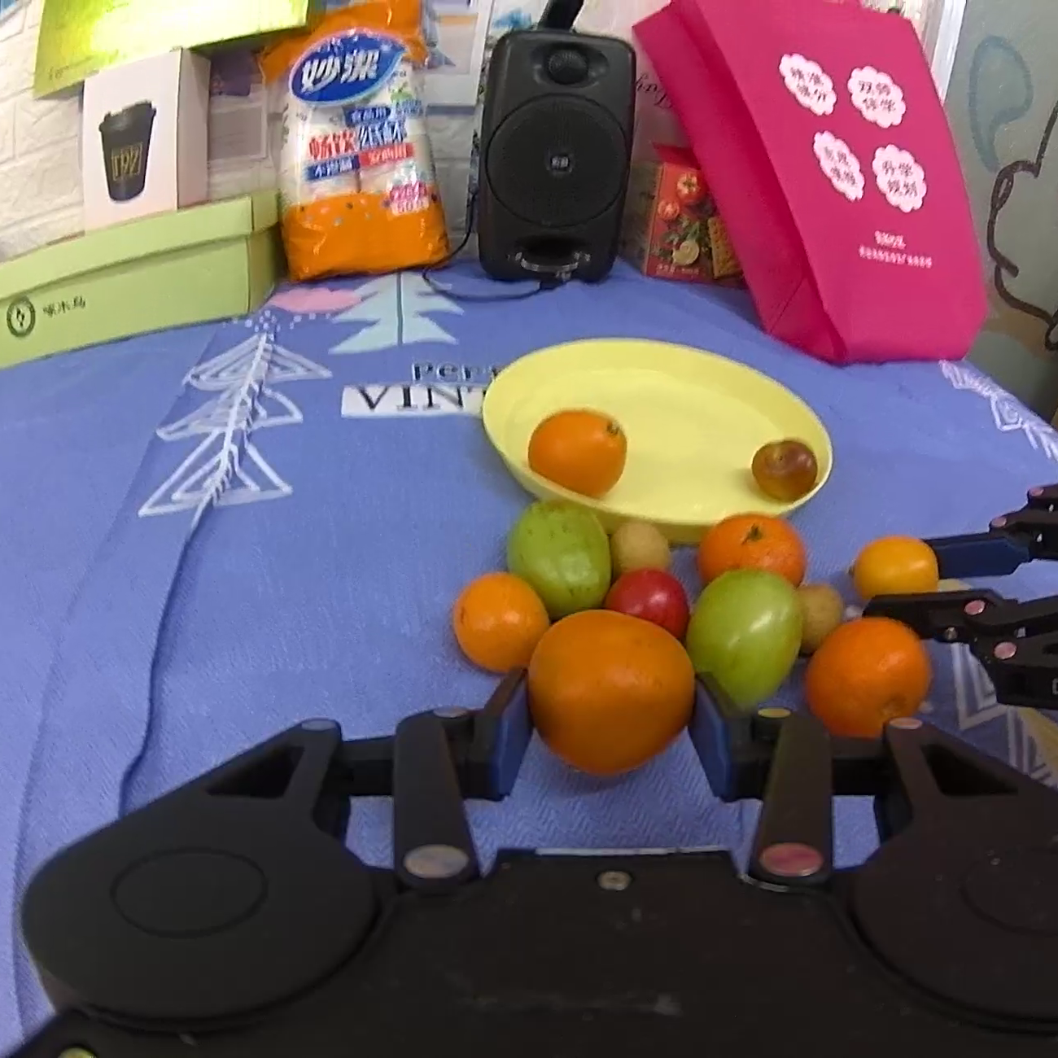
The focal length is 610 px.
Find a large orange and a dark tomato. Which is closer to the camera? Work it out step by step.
Large orange: at (608, 692), depth ≈ 13.0 cm
Dark tomato: at (784, 468), depth ≈ 27.9 cm
Compare the depths: 13.0 < 27.9
Answer: large orange
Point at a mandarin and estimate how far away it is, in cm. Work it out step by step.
Position in the image: (577, 452)
Endpoints: (534, 429), (623, 468)
Span in pixels = sqrt((623 - 534)^2 + (468 - 429)^2) = 97 px
True span ≈ 4.2 cm
Depth = focal length * true span / span in pixels = 610 * 4.2 / 97 = 26.4 cm
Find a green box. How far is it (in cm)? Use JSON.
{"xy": [125, 276], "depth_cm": 32.3}
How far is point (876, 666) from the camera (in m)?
0.170
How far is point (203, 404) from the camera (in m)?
0.289
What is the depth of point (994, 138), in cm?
61.7
